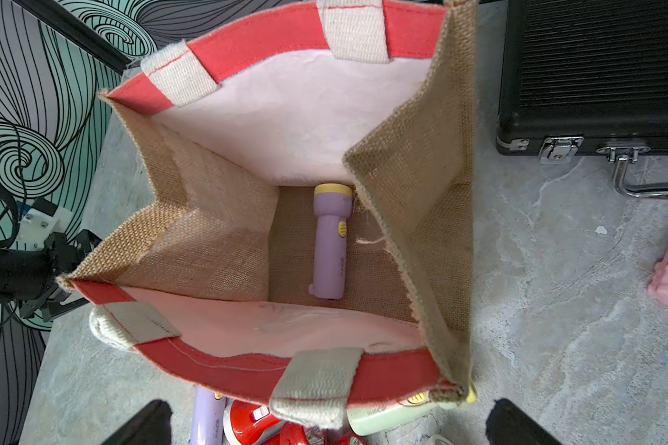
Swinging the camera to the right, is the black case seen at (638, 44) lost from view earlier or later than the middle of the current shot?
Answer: later
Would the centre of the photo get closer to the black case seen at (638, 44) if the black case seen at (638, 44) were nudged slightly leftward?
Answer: yes
